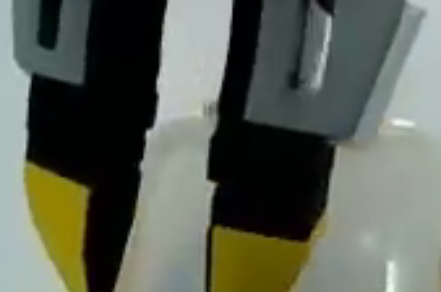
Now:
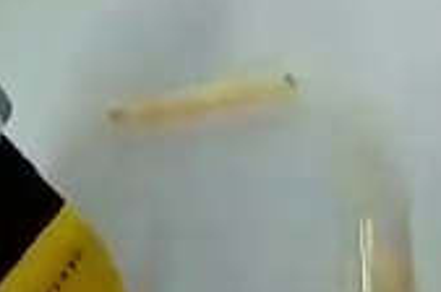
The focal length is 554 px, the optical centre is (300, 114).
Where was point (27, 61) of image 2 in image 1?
hidden
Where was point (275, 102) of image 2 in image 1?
hidden
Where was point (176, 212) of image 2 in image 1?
hidden
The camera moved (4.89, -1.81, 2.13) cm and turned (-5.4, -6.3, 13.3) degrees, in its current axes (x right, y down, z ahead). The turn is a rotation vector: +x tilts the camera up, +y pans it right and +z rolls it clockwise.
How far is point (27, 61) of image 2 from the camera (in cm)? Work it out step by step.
In image 1: hidden, so can't triangulate
Depth: about 32.6 cm
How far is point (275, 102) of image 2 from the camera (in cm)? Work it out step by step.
In image 1: hidden, so can't triangulate
Depth: about 25.0 cm
